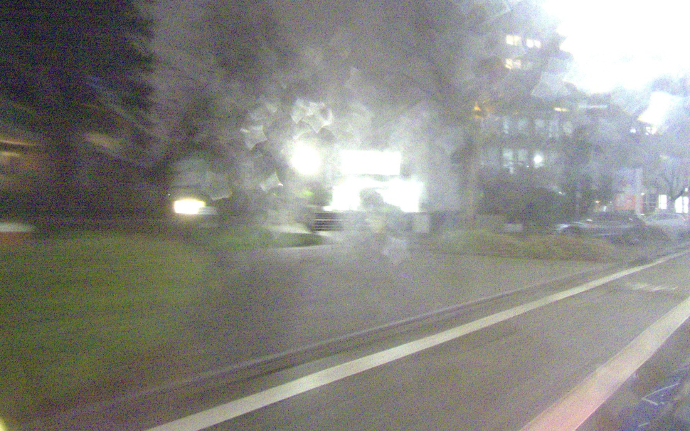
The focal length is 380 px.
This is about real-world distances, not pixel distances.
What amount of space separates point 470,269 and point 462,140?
4.69m

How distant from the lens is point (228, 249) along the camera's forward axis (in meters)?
11.6

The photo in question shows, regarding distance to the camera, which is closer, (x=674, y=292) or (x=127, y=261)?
(x=127, y=261)

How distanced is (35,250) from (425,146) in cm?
3415

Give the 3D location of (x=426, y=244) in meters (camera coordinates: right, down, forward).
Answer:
(2.95, 0.99, 13.90)

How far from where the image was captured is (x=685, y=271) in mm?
9716

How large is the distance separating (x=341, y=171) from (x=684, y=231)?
105ft

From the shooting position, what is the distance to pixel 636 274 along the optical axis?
9153mm

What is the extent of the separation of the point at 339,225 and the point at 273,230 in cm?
483

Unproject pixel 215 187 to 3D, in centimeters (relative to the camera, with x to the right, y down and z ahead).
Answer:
(-736, -154, 2181)

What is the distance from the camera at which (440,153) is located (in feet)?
117

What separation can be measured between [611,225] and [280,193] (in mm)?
26336

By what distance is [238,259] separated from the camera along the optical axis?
9.68 m

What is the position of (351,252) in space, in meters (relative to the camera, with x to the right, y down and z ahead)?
(0.19, 1.04, 11.10)

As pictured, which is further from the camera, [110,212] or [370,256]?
[110,212]

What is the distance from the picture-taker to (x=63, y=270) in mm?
4134

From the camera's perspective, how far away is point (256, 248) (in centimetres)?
1219

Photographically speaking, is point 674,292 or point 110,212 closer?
point 674,292

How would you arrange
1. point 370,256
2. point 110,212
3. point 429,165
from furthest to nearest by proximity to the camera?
point 429,165
point 110,212
point 370,256

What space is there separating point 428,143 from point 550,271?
27640 millimetres

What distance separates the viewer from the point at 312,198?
30.3 m

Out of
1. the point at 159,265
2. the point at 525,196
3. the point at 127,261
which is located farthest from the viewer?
the point at 525,196

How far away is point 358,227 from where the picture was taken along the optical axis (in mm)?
22487
